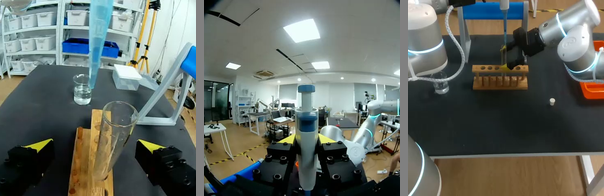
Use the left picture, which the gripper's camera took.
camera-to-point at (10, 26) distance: 4.4 ft
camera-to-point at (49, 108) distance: 1.1 ft
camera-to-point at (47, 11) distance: 5.1 ft
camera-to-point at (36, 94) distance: 1.3 ft
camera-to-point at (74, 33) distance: 6.4 ft
